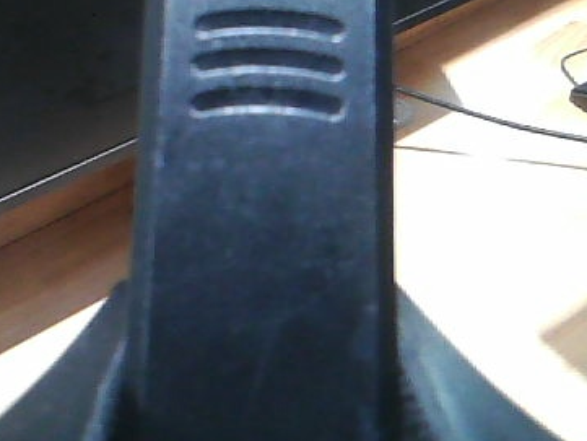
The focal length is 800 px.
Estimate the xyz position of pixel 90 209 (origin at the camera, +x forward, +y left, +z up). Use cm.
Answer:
(77.3, 19.7, 1.1)

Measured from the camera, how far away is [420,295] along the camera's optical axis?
64.8 cm

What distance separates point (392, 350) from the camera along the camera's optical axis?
0.097 metres

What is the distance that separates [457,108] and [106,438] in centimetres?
79.5

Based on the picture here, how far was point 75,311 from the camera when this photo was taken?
66.7 centimetres

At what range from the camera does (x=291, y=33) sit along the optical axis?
0.097 metres

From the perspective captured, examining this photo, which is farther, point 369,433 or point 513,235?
point 513,235

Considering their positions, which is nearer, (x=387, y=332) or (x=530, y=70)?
(x=387, y=332)

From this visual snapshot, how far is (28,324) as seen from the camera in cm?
66.2

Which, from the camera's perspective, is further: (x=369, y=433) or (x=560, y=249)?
(x=560, y=249)

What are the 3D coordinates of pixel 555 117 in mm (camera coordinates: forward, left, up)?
(824, -265, 105)

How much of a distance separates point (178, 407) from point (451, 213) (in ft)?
2.123

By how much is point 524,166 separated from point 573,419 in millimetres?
281

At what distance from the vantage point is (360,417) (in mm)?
94

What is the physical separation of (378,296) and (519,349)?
0.532 meters

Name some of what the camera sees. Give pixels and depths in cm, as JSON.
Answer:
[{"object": "stapler", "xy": [260, 186], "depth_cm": 9.5}]

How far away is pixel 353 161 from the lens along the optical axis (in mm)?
97

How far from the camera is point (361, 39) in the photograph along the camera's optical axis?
9.8cm
